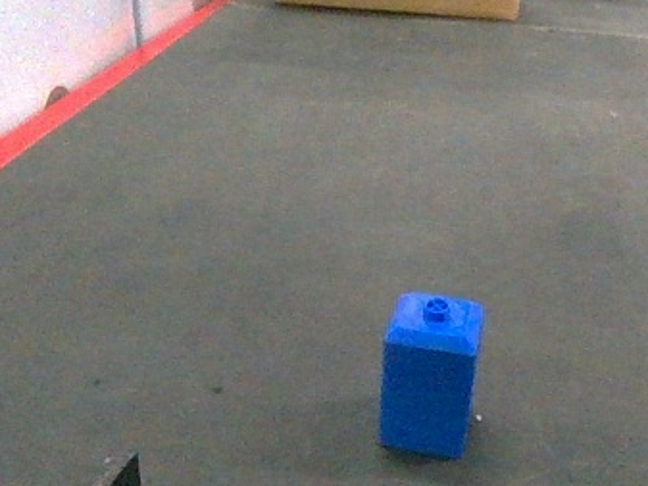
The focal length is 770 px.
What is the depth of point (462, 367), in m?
0.375
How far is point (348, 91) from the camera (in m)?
0.987
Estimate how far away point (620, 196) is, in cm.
72.8
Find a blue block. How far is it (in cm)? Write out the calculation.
Pixel: (431, 340)
Edges: (418, 451), (438, 297)
Size in the image = sqrt((438 - 418)^2 + (451 - 297)^2) = 155 px
Physical size ≈ 8.3 cm
Distance = focal length * physical size / size in the image = 770 * 8.3 / 155 = 41.2 cm
